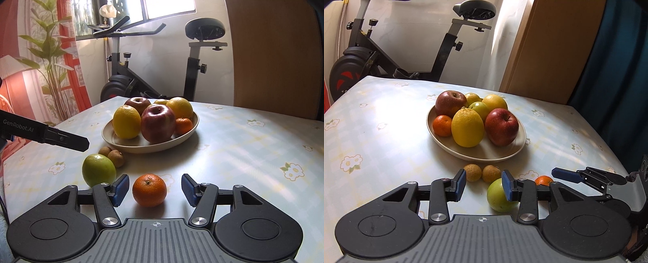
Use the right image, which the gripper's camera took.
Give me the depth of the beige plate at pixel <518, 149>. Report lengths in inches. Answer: about 10.1in
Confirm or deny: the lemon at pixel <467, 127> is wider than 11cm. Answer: no
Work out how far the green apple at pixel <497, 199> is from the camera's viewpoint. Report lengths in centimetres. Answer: about 16.1cm
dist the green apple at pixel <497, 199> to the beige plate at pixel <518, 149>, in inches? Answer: about 4.6in
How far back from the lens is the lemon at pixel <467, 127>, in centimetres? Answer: about 22.9cm
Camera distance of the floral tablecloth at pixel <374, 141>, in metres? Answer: about 0.220m
